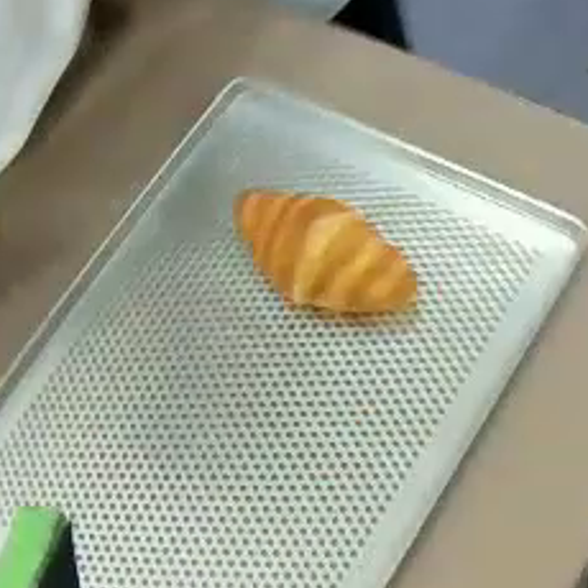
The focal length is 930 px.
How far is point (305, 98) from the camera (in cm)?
71.9
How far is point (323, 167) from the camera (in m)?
0.684
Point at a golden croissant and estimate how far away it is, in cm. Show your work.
Position in the image: (323, 254)
Opposite edges: (243, 244), (413, 268)
Apparent size = sqrt((413 - 243)^2 + (268 - 244)^2) = 172 px
Actual size: about 12.0 cm
Depth = focal length * actual size / apparent size = 930 * 12.0 / 172 = 64.9 cm
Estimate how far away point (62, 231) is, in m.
0.700
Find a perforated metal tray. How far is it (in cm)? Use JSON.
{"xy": [185, 499], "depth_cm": 58.3}
